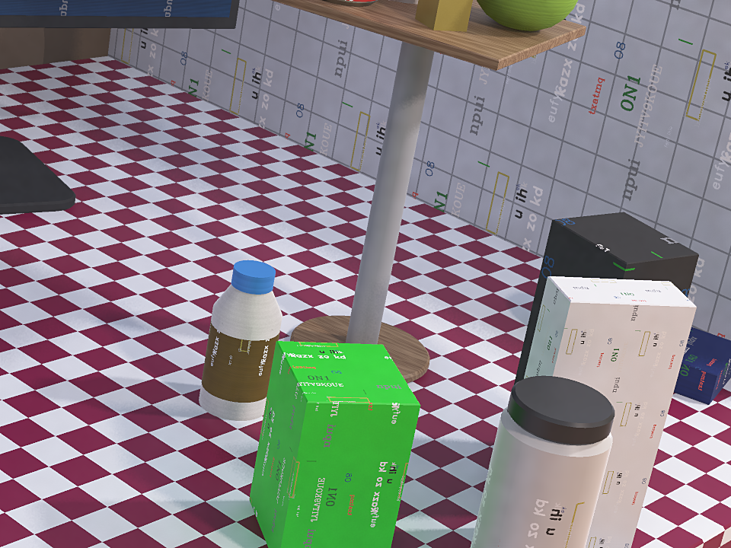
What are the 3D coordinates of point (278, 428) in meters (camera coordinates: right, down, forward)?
(-0.055, 0.097, 1.078)

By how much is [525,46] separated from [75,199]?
1.702ft

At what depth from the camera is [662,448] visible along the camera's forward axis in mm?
1313

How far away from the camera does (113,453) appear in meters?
1.163

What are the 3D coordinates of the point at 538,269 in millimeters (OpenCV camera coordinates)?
(163, -4, 1610)

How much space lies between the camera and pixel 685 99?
4.939ft

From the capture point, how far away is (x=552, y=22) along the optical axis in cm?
122.6

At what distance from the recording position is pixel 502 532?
103.7cm

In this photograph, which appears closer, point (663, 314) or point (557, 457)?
point (557, 457)

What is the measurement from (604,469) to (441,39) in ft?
1.078

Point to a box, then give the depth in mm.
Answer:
(333, 447), 1040 mm

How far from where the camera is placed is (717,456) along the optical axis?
1.317 m

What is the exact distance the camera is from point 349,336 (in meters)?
1.360

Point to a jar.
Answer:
(545,466)

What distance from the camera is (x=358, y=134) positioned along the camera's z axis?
5.784 ft

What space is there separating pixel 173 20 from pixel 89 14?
87 mm

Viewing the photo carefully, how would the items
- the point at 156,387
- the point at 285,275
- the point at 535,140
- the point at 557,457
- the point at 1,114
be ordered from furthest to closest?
the point at 1,114 → the point at 535,140 → the point at 285,275 → the point at 156,387 → the point at 557,457

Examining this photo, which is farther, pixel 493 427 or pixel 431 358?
pixel 431 358

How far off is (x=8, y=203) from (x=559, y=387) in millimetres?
647
